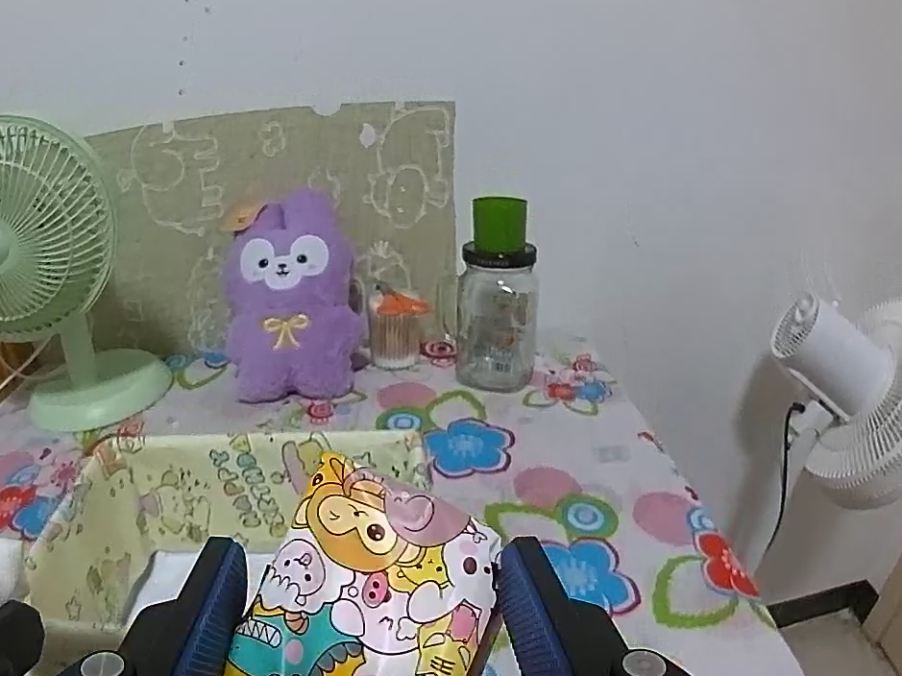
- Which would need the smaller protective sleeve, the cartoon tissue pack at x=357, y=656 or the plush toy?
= the cartoon tissue pack
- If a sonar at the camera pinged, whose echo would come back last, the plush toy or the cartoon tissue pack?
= the plush toy
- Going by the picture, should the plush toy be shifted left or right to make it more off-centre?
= left
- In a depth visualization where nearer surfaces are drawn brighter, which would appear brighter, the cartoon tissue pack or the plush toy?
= the cartoon tissue pack
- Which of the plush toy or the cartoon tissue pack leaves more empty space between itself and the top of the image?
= the cartoon tissue pack
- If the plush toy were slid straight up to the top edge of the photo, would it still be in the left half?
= yes
